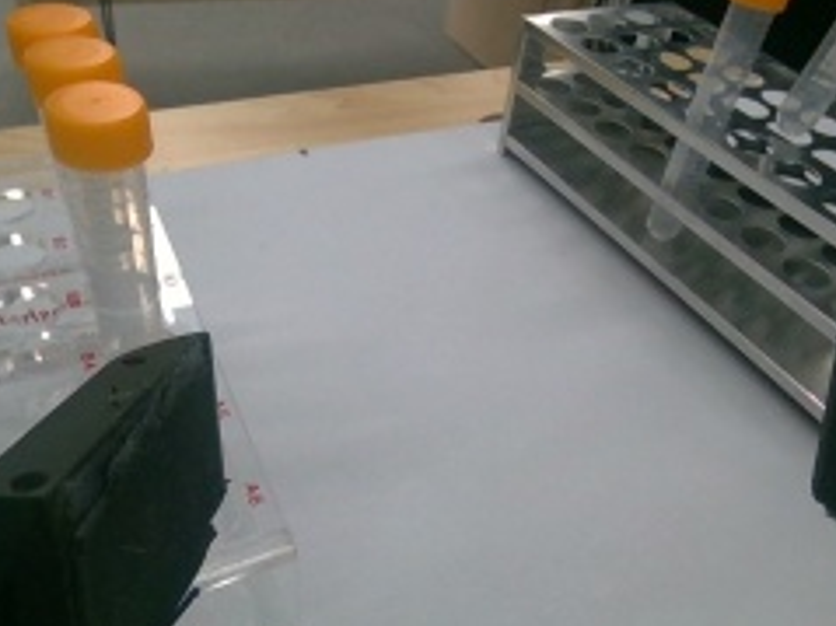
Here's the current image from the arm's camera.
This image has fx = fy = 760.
Query: Is the breadth of the orange cap at (99, 124) smaller than 4cm? (yes/no)
Result: yes
Query: Give the depth of the orange cap at (99, 124) relative to the camera.
Result: 15.5cm
Query: Between the orange-capped tube at (40, 22) and the orange cap at (99, 124), what's the distance?
Result: 5.3cm
